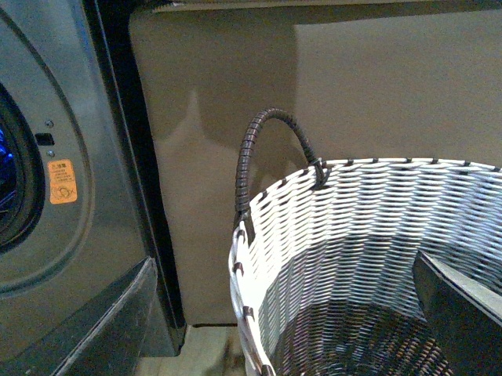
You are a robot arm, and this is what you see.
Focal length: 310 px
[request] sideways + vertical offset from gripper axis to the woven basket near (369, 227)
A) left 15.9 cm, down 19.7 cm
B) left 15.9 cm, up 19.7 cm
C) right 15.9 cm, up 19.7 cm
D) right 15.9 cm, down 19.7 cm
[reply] D)
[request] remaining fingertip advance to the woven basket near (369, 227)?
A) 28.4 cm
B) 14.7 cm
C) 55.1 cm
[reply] A)
